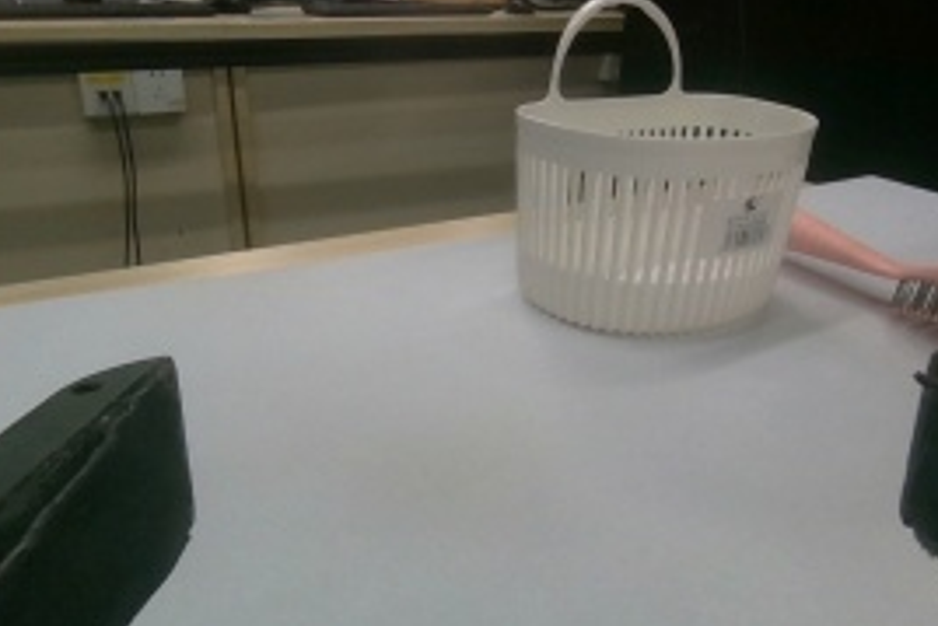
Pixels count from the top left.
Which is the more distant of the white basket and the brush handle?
the brush handle
